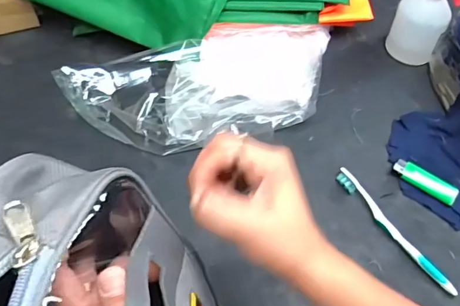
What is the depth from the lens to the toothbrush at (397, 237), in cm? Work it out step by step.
Edge pixels: (338, 172), (454, 296)
Real span across the line of sight: about 19.7 cm
Apparent span = sqrt((454 - 338)^2 + (296 - 172)^2) = 170 px
Focal length: about 440 px
Depth = focal length * real span / apparent span = 440 * 19.7 / 170 = 51.0 cm
